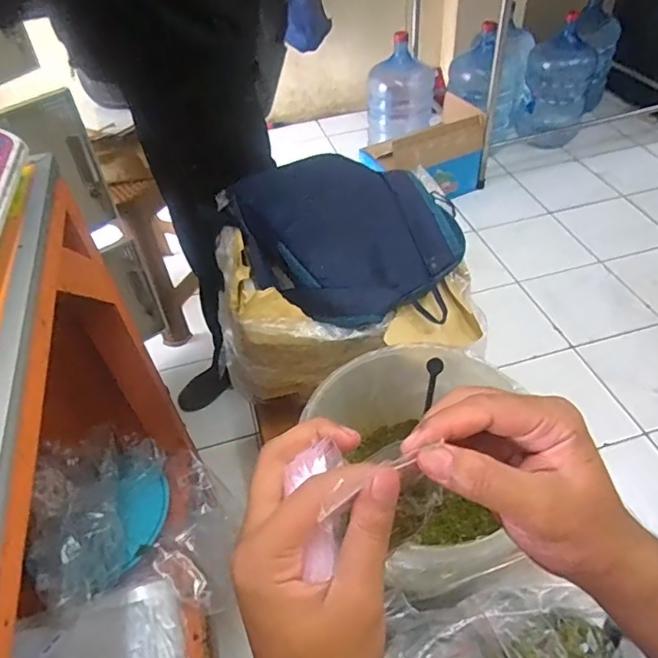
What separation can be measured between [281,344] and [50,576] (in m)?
0.50

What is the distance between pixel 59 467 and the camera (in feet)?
2.94

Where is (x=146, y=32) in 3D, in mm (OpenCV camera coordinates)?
(-288, -467, 843)

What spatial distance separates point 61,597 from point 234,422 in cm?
57.8

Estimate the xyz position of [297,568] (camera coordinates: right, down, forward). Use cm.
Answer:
(-1.4, 10.7, 24.0)

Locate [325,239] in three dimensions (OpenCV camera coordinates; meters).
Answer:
(-0.005, -0.123, 0.735)

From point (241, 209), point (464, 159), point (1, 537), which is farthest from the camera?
point (464, 159)

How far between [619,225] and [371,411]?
1.39 m

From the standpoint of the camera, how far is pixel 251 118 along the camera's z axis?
94.7cm

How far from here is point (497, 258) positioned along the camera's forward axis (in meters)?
1.73

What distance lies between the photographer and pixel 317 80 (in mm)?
2277

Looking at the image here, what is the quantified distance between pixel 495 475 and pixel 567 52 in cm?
218.0

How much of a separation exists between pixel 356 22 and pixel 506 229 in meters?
1.10

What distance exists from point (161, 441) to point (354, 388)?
47.1cm

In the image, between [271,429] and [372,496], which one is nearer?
[372,496]

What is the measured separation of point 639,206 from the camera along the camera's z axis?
1685 millimetres

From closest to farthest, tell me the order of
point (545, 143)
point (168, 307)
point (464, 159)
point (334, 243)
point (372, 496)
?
point (372, 496) → point (334, 243) → point (168, 307) → point (464, 159) → point (545, 143)

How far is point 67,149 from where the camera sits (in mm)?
1138

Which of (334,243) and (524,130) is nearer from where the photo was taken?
(334,243)

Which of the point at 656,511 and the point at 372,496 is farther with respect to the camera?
the point at 656,511

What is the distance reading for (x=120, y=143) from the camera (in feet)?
4.17

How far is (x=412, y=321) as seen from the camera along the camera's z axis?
70.7cm

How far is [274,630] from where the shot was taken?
23.1cm
